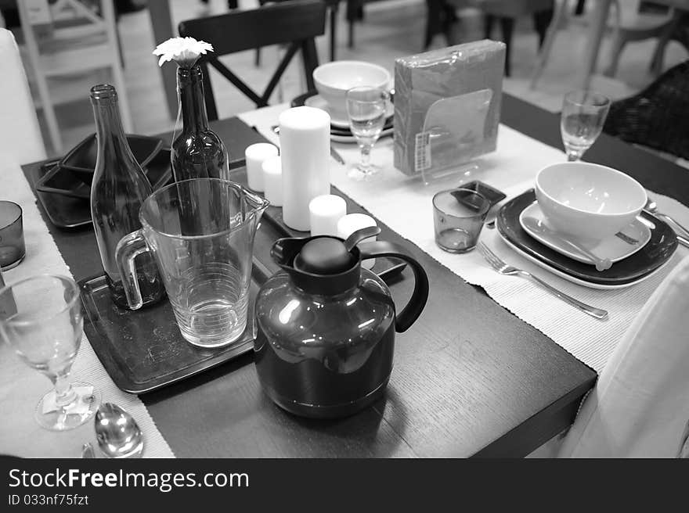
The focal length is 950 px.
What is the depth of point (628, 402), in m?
1.06
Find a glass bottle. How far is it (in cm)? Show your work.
Location: (119, 198)
Opposite edges: (102, 85), (128, 307)
Apparent span = sqrt((128 - 102)^2 + (307 - 85)^2) = 224 px
Real span ≈ 26.7 cm
Distance = focal length * real span / apparent span = 950 * 26.7 / 224 = 113.2 cm
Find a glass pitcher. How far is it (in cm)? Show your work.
Location: (197, 255)
Opposite edges: (191, 180), (207, 346)
Apparent span = sqrt((207 - 191)^2 + (346 - 180)^2) = 167 px
Real span ≈ 19.3 cm
Distance = focal length * real span / apparent span = 950 * 19.3 / 167 = 109.8 cm
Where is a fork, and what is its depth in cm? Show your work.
Location: (551, 289)
Opposite edges: (477, 247), (604, 317)
Apparent span = sqrt((604 - 477)^2 + (317 - 247)^2) = 145 px
Real span ≈ 18.9 cm
Distance = focal length * real span / apparent span = 950 * 18.9 / 145 = 123.8 cm
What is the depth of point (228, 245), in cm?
104.7
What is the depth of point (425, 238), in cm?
132.0
